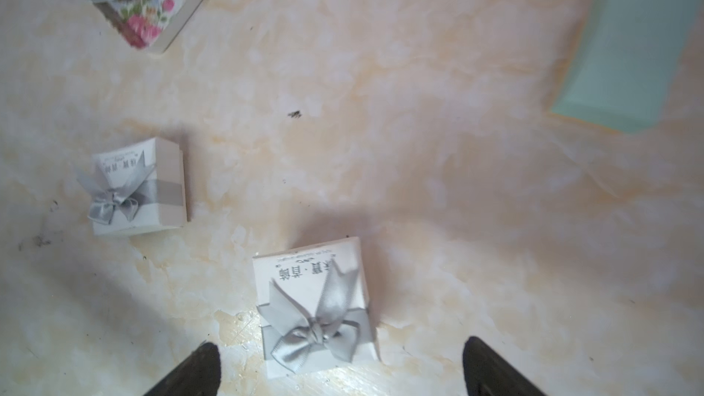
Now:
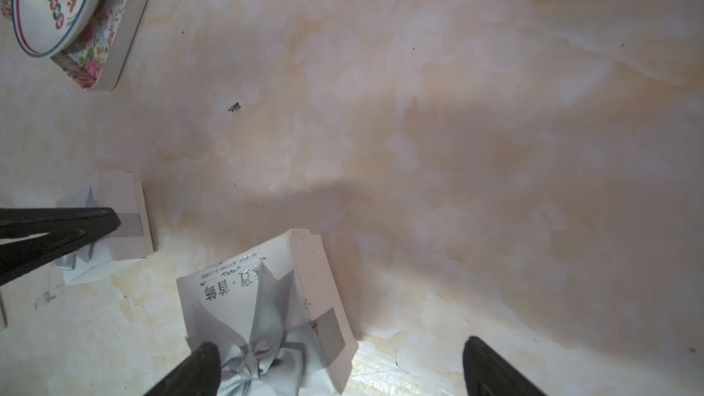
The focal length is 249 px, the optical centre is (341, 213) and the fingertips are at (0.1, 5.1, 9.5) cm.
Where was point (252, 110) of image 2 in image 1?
[312, 122]
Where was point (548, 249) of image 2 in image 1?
[523, 283]
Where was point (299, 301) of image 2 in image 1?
[360, 291]
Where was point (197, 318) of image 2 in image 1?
[271, 292]
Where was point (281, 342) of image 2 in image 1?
[343, 320]
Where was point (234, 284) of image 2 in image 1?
[306, 271]
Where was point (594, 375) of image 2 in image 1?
[534, 368]
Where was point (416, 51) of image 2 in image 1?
[459, 120]
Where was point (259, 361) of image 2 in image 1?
[324, 331]
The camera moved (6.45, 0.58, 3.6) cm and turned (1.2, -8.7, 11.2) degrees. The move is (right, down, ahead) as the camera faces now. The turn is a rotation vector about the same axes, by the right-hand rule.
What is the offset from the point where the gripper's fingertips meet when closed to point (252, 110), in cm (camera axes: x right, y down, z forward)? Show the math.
Match in image 1: (312, 122)
Lens distortion: small
With the camera's turn undone = (312, 122) rotated by (-1.2, 8.7, -11.2) degrees = (333, 132)
Disparity in x = 333 − 252 = 81 px
Pixels from centre = 333 − 341 = -8 px
Depth = (focal length × move right − pixels from centre × move ahead) ÷ disparity = (249 × 6.45 − (-8) × 3.6) ÷ 81 = (1606.05 − (-28.8)) ÷ 81 = 1634.85 ÷ 81 = 20.2 cm
Right of the camera ≈ -7.2 cm
Down from the camera ≈ -7.7 cm
Offset = (right, down, depth) − fingertips = (-7.2, -7.7, 20.2) − (0.1, 5.1, 9.5) = (-7.3, -12.8, 10.7) cm
Between the fingers? no
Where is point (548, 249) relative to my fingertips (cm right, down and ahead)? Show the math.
Match in image 1: (523, 283)
Lens distortion: small
With the camera's turn undone = (523, 283) rotated by (-1.2, 8.7, -11.2) degrees = (603, 253)
Disparity in x = 603 − 548 = 55 px
Pixels from centre = 603 − 341 = 262 px
Depth = (focal length × move right − pixels from centre × move ahead) ÷ disparity = (249 × 6.45 − 262 × 3.6) ÷ 55 = (1606.05 − 943.2) ÷ 55 = 662.85 ÷ 55 = 12.1 cm
Right of the camera ≈ 10.1 cm
Down from the camera ≈ 1.6 cm
Offset = (right, down, depth) − fingertips = (10.1, 1.6, 12.1) − (0.1, 5.1, 9.5) = (10.0, -3.5, 2.6) cm
Between the fingers? no
